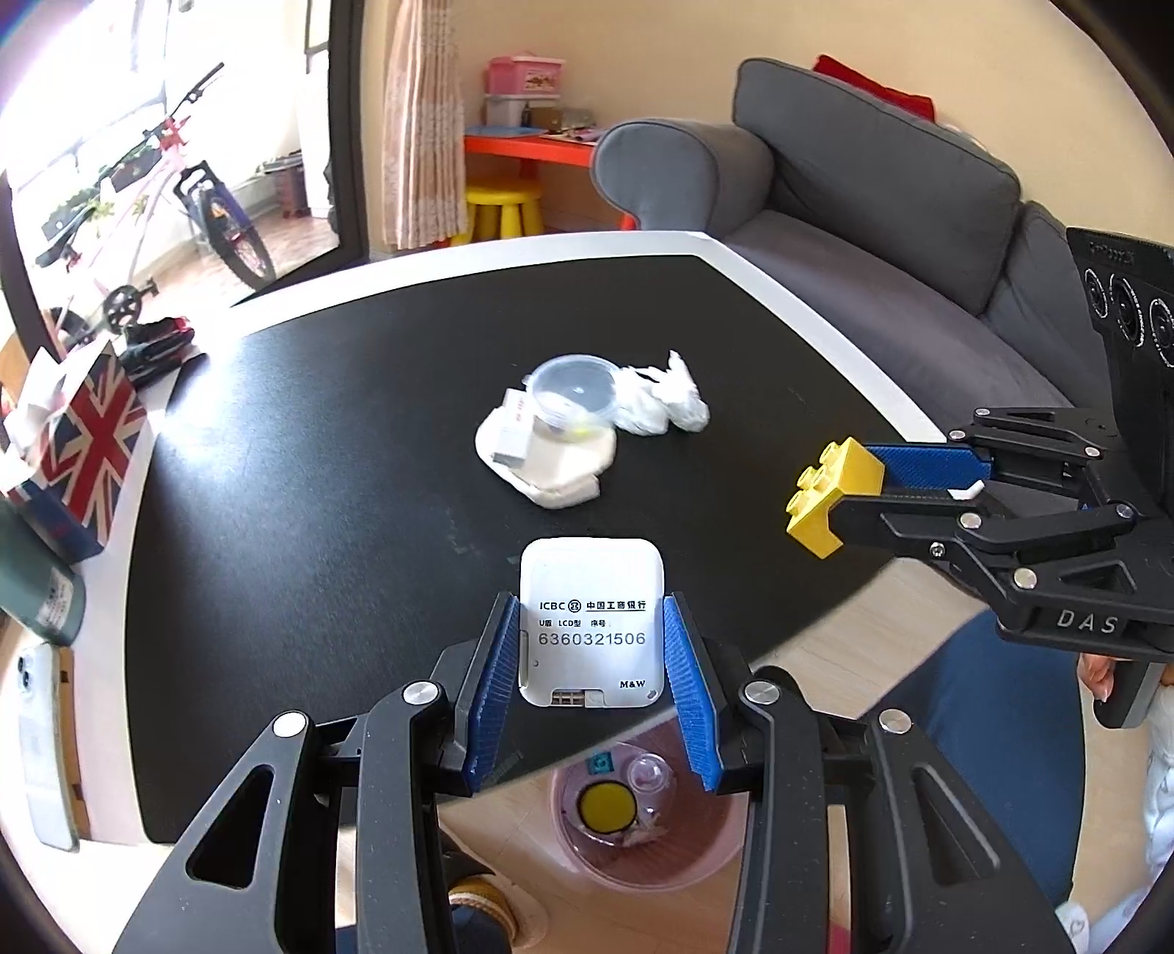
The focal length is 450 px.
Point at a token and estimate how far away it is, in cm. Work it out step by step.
Location: (591, 624)
Endpoints: (591, 537), (591, 708)
Span in the image = 708 − 537 = 171 px
Physical span ≈ 4.7 cm
Distance = focal length × physical span / span in the image = 450 × 4.7 / 171 = 12.4 cm
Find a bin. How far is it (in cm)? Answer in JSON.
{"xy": [639, 852], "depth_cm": 45.4}
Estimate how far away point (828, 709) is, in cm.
61.3
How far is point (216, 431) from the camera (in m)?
0.26
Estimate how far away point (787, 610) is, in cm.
23.3
